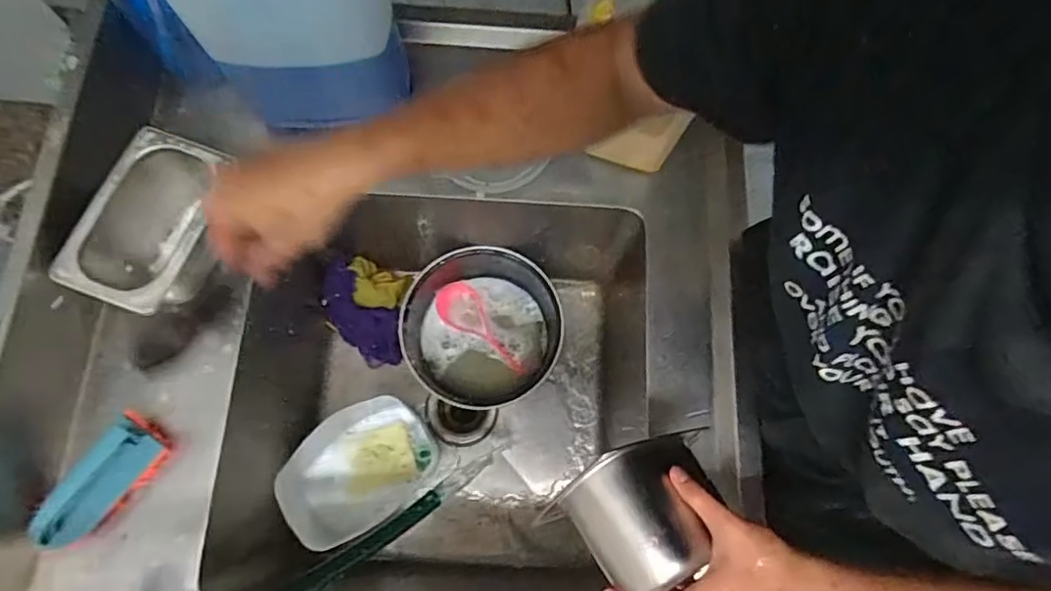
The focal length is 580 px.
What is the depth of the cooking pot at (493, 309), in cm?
89.8
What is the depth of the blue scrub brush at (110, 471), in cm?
57.1
